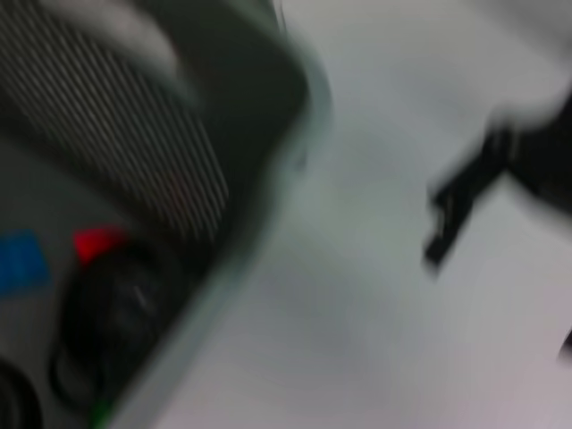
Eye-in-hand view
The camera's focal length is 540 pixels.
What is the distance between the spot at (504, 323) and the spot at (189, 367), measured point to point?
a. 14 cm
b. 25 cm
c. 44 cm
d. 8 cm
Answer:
b. 25 cm
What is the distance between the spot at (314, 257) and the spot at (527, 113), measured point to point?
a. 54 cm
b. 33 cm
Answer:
b. 33 cm
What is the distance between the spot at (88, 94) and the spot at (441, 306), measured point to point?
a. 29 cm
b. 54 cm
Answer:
a. 29 cm
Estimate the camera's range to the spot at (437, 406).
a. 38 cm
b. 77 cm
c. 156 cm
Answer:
a. 38 cm
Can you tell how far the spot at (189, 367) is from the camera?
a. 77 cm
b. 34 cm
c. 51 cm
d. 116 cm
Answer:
b. 34 cm
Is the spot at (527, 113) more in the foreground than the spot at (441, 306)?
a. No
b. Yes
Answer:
a. No
